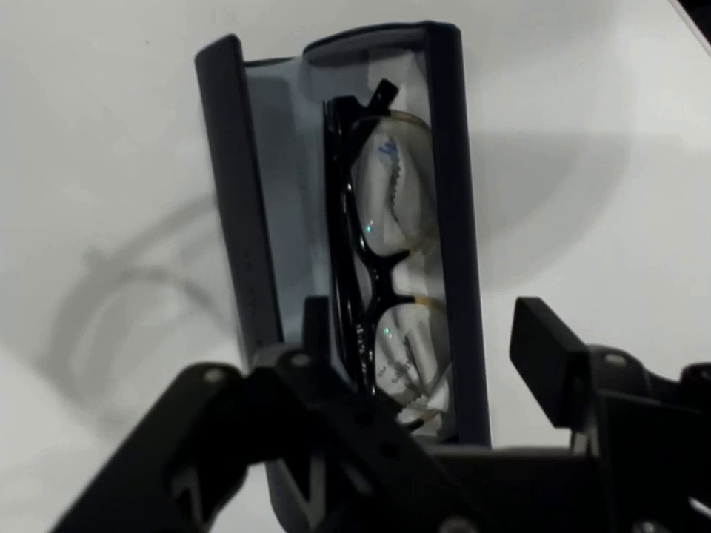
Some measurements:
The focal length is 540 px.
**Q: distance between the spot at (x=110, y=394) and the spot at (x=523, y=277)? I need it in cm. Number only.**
17.6

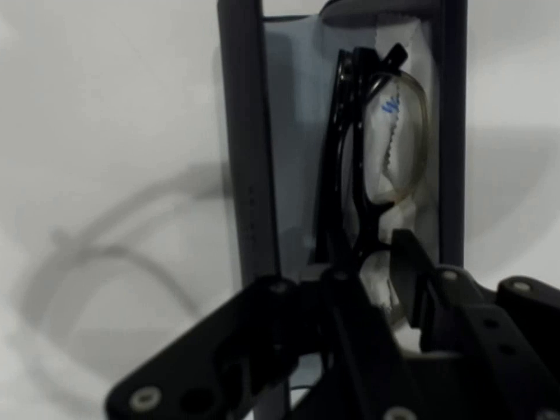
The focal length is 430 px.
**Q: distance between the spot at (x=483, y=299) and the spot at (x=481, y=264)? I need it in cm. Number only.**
8.7

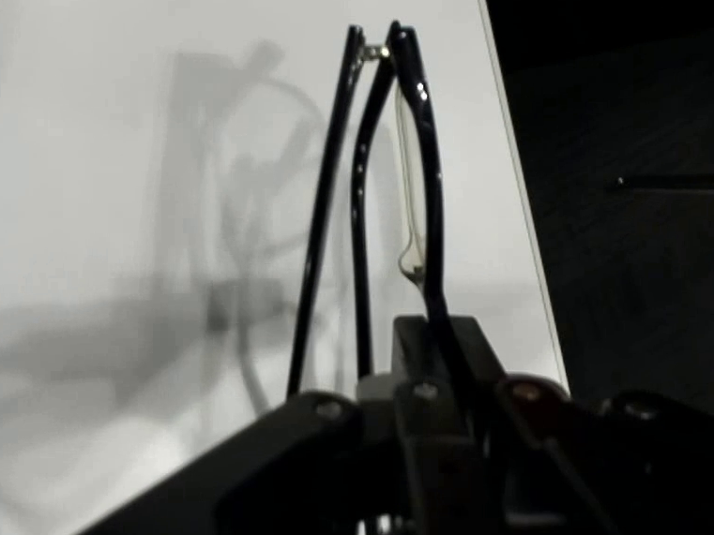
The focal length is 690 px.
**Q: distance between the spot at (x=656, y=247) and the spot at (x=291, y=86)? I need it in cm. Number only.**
112.5

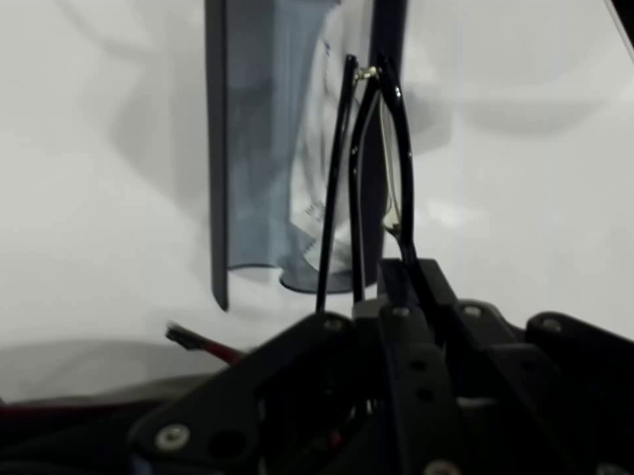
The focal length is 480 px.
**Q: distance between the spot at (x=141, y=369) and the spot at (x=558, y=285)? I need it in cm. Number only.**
26.2

